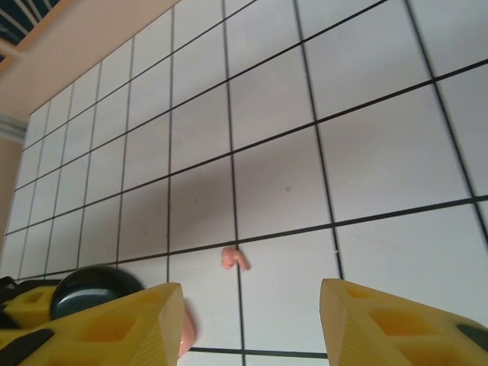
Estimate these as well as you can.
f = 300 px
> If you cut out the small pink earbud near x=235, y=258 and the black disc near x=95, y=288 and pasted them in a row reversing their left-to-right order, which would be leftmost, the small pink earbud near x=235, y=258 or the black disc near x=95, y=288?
the small pink earbud
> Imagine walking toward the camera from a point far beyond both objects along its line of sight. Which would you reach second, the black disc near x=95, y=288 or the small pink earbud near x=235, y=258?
the black disc
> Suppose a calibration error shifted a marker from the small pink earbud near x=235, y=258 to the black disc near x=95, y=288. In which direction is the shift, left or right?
left
